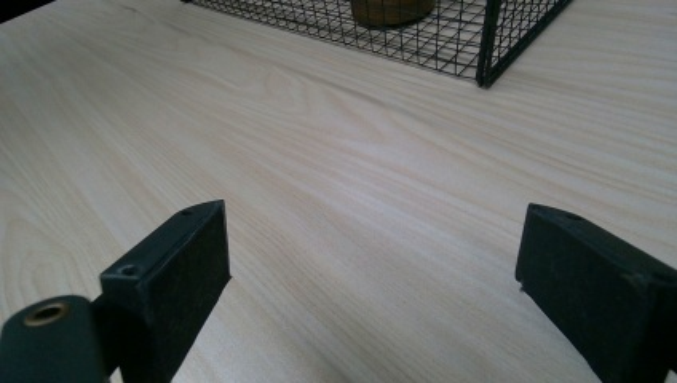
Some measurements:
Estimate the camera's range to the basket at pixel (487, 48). The camera is 7.3 inches from the basket at pixel (487, 48).
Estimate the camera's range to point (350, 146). The camera is 7.6 inches from point (350, 146).
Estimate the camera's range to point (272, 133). The camera is 8.4 inches from point (272, 133).
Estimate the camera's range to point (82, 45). The camera is 14.6 inches from point (82, 45).
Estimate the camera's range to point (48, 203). The camera is 8.2 inches from point (48, 203).
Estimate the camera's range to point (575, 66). The camera is 8.0 inches from point (575, 66).
